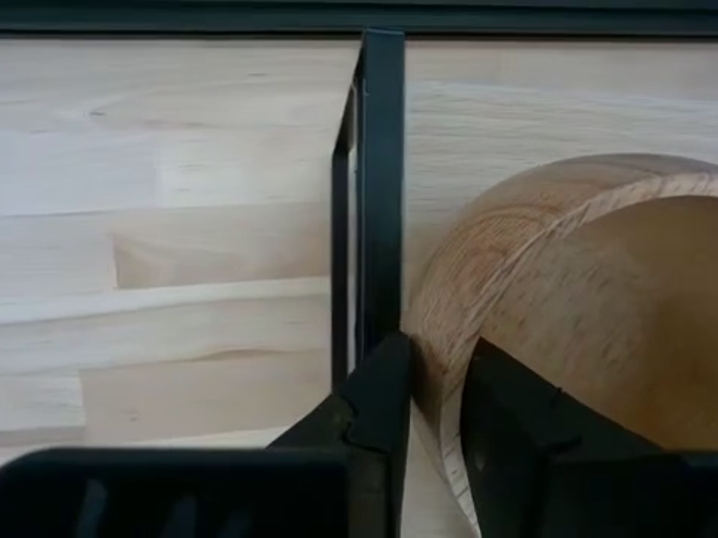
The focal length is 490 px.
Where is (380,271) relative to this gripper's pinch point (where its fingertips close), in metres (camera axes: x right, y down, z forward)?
(-0.008, -0.020, 0.023)

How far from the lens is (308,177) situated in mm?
306

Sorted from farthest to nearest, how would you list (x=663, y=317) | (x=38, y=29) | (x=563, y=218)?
(x=38, y=29) > (x=663, y=317) > (x=563, y=218)

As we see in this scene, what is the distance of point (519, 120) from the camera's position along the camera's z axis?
1.057ft

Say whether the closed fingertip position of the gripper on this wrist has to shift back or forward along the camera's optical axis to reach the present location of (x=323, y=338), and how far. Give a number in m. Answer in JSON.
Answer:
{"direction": "forward", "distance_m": 0.203}

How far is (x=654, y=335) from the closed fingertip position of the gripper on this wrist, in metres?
0.076

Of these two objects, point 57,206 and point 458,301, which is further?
point 57,206

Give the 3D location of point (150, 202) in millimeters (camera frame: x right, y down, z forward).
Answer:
(-125, -40, 295)

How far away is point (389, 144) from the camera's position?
132 mm

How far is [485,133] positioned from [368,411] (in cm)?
28.7

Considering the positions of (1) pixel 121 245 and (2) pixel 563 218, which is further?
(1) pixel 121 245

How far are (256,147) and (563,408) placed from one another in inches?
10.57

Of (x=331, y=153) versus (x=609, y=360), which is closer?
(x=609, y=360)

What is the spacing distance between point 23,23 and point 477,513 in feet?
1.092

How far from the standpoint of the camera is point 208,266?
0.988 feet

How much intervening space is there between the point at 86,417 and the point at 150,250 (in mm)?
108

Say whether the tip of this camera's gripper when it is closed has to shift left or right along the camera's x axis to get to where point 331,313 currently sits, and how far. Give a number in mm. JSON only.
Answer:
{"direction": "left", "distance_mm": 32}

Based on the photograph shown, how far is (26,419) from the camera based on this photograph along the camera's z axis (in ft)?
0.953

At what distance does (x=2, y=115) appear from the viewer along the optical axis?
282mm

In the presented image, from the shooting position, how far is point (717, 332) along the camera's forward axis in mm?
125

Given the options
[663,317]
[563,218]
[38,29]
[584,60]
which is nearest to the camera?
[563,218]

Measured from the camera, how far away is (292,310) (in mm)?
309

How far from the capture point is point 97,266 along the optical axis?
0.959 ft

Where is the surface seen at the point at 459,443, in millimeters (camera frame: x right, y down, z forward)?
(18, 32, 87)

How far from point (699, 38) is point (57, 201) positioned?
44.0 centimetres

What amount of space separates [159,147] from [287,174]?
7.7cm

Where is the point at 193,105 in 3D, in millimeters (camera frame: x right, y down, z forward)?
(-100, -99, 296)
